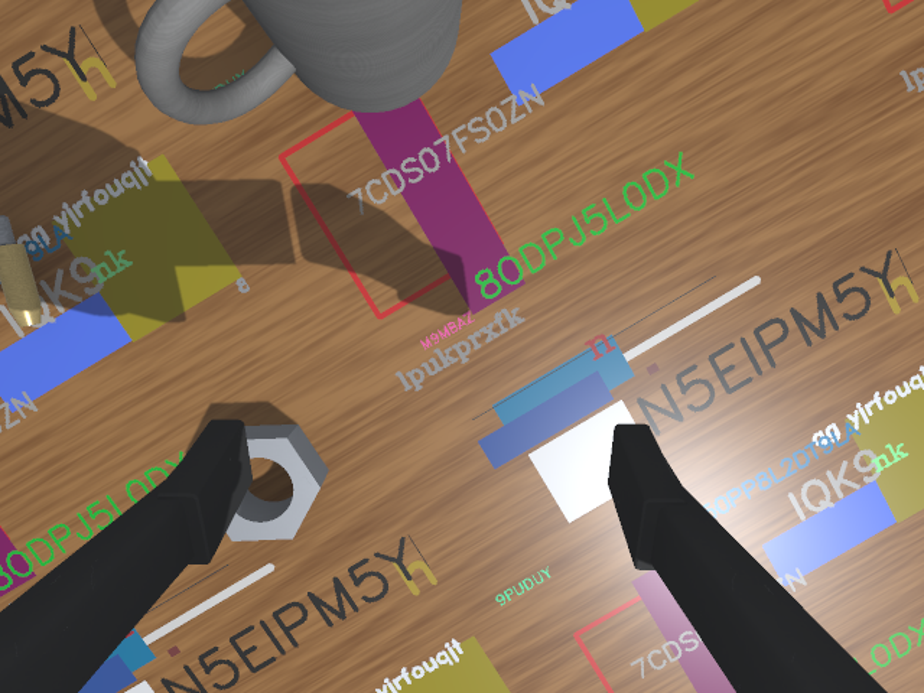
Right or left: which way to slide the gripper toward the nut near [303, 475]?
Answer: left
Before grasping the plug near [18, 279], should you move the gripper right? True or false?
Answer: False.
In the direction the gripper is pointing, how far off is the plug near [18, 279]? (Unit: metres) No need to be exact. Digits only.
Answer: 0.07
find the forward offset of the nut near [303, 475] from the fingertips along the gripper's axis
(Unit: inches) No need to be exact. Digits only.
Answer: 2
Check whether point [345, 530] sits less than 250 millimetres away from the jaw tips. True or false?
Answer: True.
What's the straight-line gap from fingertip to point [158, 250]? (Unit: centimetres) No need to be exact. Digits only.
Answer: 14
